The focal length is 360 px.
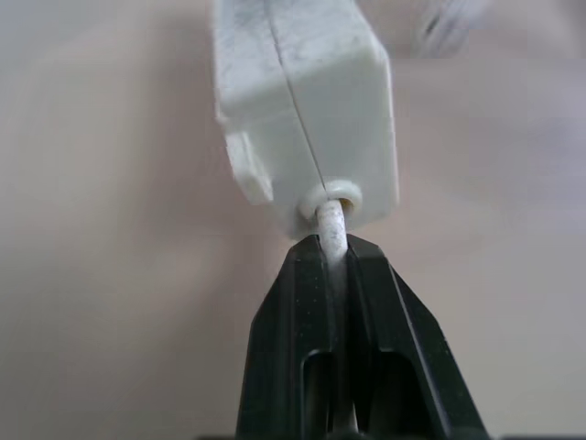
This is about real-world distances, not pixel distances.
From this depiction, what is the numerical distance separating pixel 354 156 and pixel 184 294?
69mm

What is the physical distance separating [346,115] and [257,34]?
32mm

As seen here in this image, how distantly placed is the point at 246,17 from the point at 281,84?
0.112 feet

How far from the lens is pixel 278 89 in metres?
0.078

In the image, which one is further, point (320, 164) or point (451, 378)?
point (320, 164)

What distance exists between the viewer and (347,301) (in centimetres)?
7.5

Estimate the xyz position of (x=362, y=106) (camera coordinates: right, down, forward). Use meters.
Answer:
(0.016, -0.027, 0.084)

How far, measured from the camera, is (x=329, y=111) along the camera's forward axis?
0.270ft

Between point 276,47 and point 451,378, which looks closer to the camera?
point 451,378

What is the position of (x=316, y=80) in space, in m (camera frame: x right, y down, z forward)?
(0.005, -0.031, 0.078)

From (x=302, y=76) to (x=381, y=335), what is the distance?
5.4 centimetres

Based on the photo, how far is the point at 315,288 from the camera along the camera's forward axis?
6.7cm

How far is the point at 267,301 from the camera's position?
0.223 feet

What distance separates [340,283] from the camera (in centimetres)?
7.8

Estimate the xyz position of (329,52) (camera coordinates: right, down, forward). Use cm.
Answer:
(0.8, -3.7, 7.8)

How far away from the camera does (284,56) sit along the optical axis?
8.1 cm

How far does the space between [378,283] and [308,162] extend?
0.114 ft

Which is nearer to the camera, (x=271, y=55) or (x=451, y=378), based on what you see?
(x=451, y=378)

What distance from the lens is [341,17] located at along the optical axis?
0.278 feet

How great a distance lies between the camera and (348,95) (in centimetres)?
8.2

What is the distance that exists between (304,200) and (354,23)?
43mm
